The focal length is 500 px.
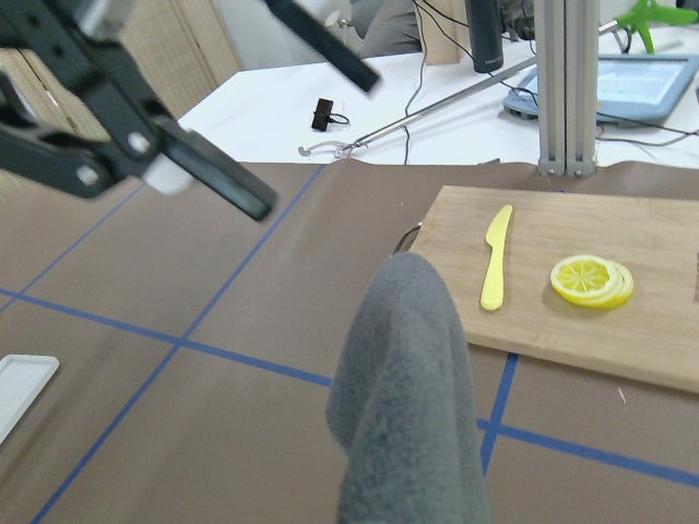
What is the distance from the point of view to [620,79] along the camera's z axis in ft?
3.15

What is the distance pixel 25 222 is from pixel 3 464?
64.2cm

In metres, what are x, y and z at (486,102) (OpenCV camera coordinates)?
(0.300, -0.350, 1.117)

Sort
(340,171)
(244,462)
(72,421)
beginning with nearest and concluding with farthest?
(244,462) < (72,421) < (340,171)

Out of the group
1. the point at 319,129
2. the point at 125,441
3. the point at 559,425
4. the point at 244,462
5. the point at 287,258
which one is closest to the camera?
the point at 559,425

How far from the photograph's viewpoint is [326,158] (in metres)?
1.14

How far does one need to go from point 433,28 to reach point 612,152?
69.7cm

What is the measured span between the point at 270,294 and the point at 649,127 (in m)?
0.70

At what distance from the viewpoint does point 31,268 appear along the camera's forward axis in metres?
0.91

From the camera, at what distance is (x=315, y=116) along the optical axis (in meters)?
1.29

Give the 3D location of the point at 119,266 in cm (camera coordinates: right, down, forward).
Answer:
(-37.6, 1.1, 82.1)

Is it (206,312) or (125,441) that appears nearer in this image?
(125,441)

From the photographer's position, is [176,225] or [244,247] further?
[176,225]

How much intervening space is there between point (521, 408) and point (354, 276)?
0.873ft

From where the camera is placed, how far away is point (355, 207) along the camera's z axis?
751 mm

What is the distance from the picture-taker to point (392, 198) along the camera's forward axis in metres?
0.74

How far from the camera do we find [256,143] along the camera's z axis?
1327 mm

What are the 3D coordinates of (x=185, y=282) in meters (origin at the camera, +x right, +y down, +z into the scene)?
(-0.242, 0.032, 0.737)

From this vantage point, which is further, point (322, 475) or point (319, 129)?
point (319, 129)

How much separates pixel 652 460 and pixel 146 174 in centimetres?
41.1

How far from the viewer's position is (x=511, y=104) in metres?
1.04

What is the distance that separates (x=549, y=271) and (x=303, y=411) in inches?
11.71

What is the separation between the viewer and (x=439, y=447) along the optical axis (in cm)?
13.9
